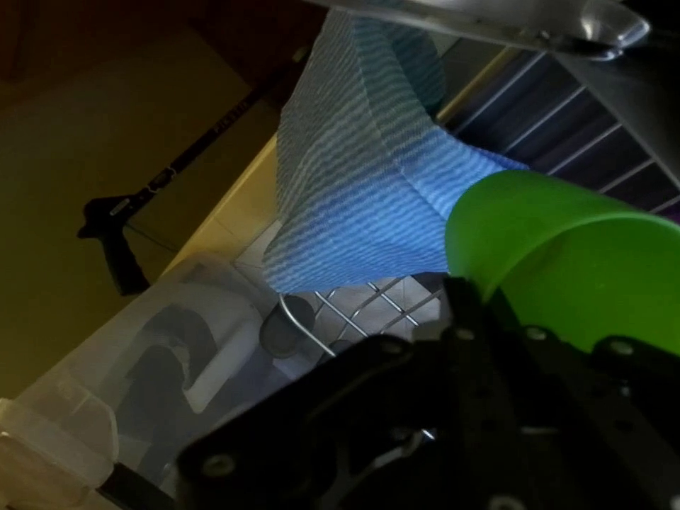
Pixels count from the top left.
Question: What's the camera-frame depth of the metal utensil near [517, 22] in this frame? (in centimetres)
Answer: 16.1 cm.

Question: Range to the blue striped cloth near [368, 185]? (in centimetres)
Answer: Its depth is about 30.0 cm.

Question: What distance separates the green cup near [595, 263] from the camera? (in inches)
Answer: Estimated at 7.4 in.

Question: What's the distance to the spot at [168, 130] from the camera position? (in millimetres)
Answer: Depth: 1350 mm.

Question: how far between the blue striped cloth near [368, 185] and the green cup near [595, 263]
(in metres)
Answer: approx 0.143 m

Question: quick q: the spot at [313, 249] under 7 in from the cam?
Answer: No

